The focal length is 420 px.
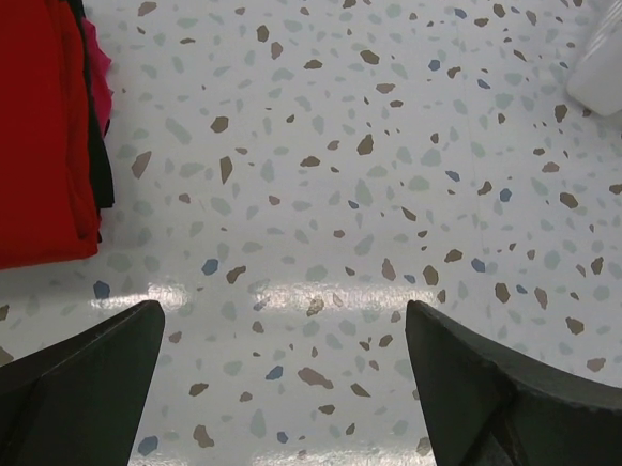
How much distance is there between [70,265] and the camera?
33.6cm

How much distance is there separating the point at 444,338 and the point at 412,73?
0.391 meters

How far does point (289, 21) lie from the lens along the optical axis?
43.4cm

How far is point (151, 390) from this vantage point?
1.052ft

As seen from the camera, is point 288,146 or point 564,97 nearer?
point 288,146

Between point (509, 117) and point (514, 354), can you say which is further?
point (509, 117)

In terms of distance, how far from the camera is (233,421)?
0.323m

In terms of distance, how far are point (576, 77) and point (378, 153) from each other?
231 mm

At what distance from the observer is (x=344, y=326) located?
0.358 m

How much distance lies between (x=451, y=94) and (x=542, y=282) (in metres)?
0.211

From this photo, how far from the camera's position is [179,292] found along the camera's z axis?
344 millimetres

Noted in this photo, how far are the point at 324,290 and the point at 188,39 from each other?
0.279 meters

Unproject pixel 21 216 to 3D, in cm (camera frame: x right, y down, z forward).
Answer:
(-17.1, -1.0, 24.2)

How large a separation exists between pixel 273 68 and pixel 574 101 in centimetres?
33.4

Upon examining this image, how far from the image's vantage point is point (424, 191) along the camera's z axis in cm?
40.5

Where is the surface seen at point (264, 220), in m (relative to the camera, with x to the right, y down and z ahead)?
(-0.041, -0.011, 0.372)

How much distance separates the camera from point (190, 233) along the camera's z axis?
35.9 centimetres

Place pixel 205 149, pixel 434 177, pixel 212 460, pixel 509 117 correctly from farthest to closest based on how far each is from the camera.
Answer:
1. pixel 509 117
2. pixel 434 177
3. pixel 205 149
4. pixel 212 460

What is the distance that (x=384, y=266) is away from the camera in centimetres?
37.8

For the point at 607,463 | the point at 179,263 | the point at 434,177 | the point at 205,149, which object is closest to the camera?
the point at 607,463

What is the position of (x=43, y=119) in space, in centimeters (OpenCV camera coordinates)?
(-17.0, -7.2, 26.1)

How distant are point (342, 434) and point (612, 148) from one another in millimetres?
416

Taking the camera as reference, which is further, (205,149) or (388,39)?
(388,39)
